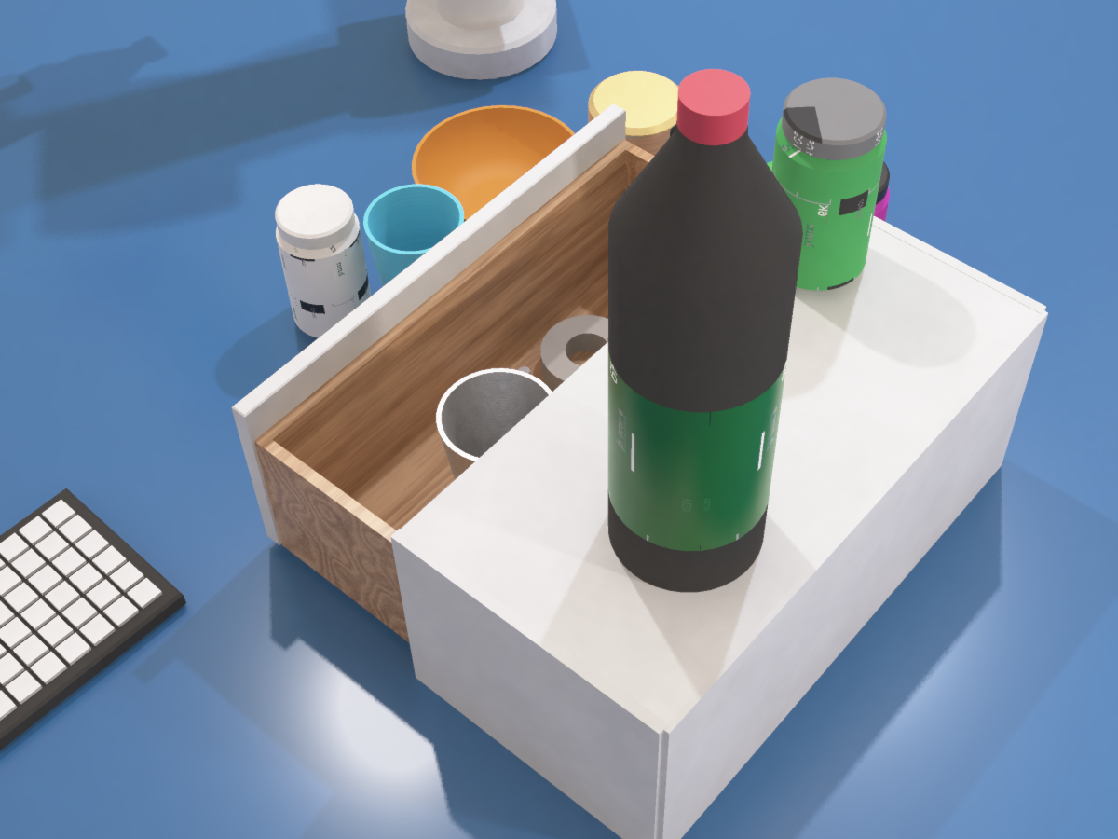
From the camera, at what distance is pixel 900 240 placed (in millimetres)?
1056

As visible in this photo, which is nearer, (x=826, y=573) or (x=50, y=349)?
(x=826, y=573)

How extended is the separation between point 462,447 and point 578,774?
0.243 metres

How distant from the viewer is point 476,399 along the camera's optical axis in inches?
42.08

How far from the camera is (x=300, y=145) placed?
1362 mm

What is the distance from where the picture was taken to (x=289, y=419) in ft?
3.341

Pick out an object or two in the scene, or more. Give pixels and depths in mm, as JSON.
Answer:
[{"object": "bottle", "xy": [698, 344], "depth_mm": 731}]

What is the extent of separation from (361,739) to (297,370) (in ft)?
0.763

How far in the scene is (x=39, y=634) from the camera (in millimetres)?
1048

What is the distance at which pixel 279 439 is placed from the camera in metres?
1.014

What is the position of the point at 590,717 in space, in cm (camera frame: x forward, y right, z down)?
(88.2, 1.7, 16.2)

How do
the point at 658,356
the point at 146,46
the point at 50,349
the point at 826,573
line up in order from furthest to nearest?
the point at 146,46 → the point at 50,349 → the point at 826,573 → the point at 658,356

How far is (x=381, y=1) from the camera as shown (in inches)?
58.47

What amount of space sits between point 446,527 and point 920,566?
0.347 metres

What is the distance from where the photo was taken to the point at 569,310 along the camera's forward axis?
48.10 inches

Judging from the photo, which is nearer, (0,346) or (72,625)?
(72,625)

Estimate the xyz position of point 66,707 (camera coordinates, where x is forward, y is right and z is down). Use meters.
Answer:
(1.029, -0.312, 0.182)

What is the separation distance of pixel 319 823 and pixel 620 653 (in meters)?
0.239
